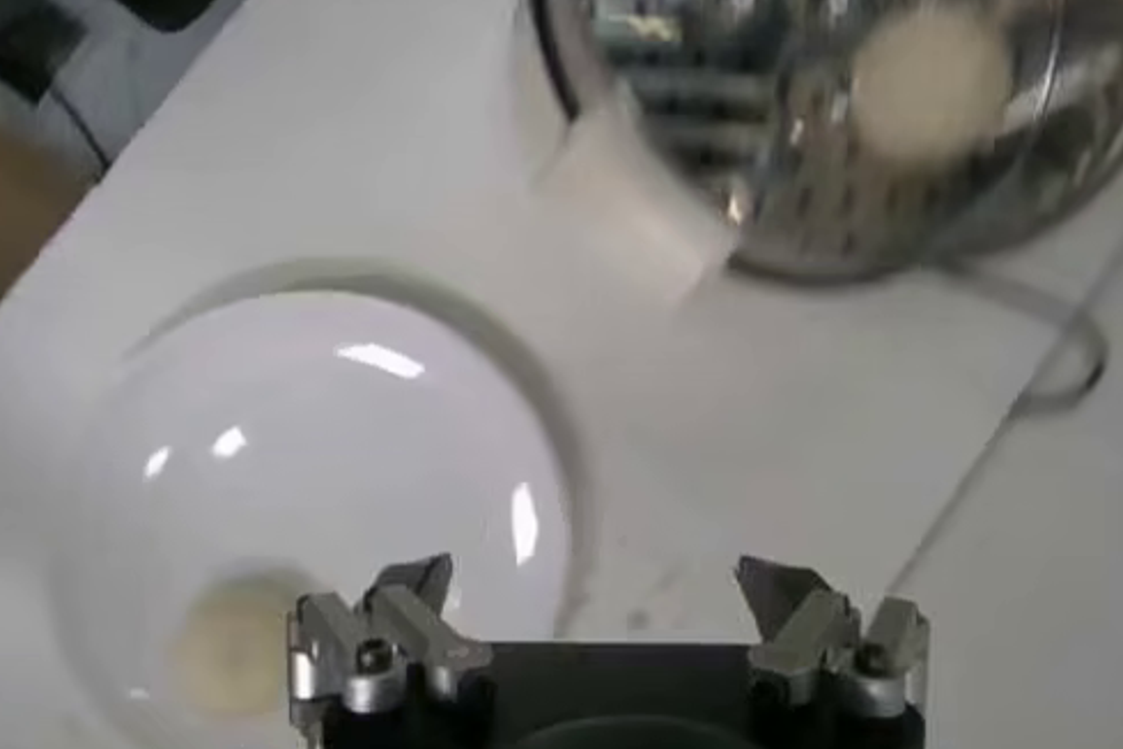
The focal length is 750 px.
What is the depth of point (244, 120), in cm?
46.7
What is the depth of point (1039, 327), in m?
0.568
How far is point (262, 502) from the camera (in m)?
0.476
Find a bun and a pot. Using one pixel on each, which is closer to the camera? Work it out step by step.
Bun: at (235, 646), depth ~ 46.7 cm
Pot: at (740, 132), depth ~ 36.4 cm
Compare the depths: 36.4 < 46.7
Closer to the camera: pot
